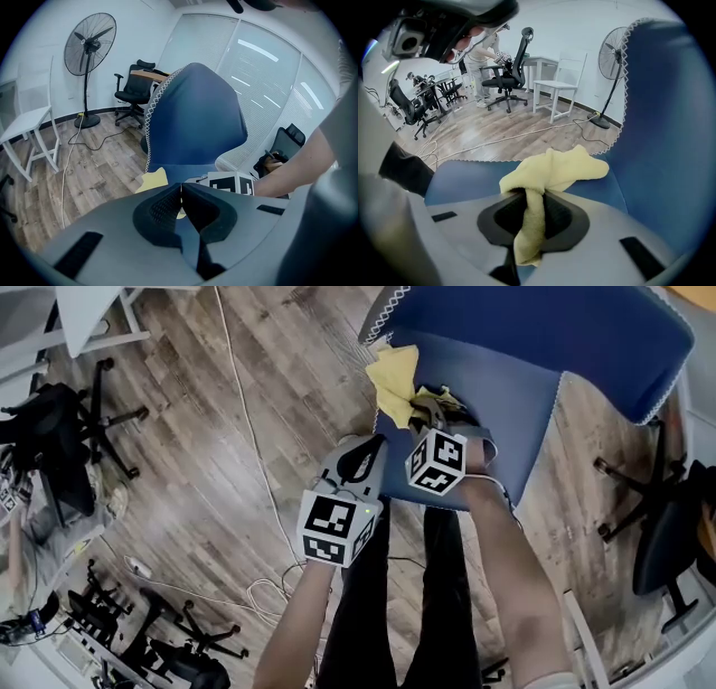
the camera and the spot at pixel [109, 190] less than 26 centimetres apart? (Y/N)
Answer:
N
Give the depth of the spot at pixel [111, 177] relative to the camera. Round it. Say it as you would aloud.
Answer:
fifty-four centimetres
How much further from the lens than the spot at pixel [233, 95] is the spot at pixel [242, 140]? Round it. Say it as you would aloud.
Answer:
six centimetres
Work out how far the spot at pixel [162, 180] is from the spot at pixel [250, 124]. Round it. Say it as you would aloud.
Answer:
one hundred thirty-one centimetres
What is the direct line distance between the spot at pixel [208, 99] and the spot at pixel [233, 95]? Round it. Say it as you would aloud.
Answer:
sixteen centimetres
Say which is more distant from the camera: the spot at pixel [208, 99] or the spot at pixel [250, 124].
Answer:
the spot at pixel [250, 124]
Where along the depth axis is the spot at pixel [162, 180], counting from the camera? Round it. Say it as you would aloud.
Answer:
twenty-five centimetres
